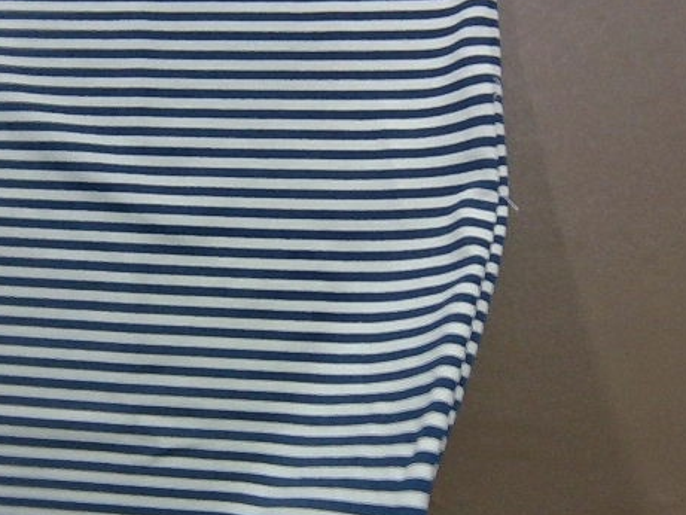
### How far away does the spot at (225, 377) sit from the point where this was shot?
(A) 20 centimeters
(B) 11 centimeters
(A) 20 centimeters

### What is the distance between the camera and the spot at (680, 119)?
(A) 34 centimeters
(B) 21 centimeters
(B) 21 centimeters

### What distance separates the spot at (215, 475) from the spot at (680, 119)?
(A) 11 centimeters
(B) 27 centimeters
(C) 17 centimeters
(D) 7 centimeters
(C) 17 centimeters

